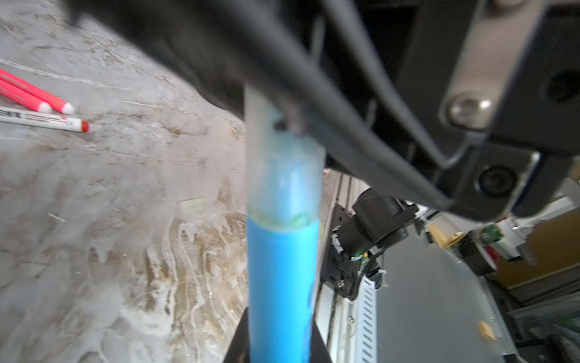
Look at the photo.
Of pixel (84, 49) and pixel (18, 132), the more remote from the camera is pixel (84, 49).
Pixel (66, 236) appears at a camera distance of 8.7 inches.
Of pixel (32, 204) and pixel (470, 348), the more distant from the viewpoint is pixel (470, 348).
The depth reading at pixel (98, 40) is 17.1 inches.
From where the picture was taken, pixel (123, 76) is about 16.3 inches away.
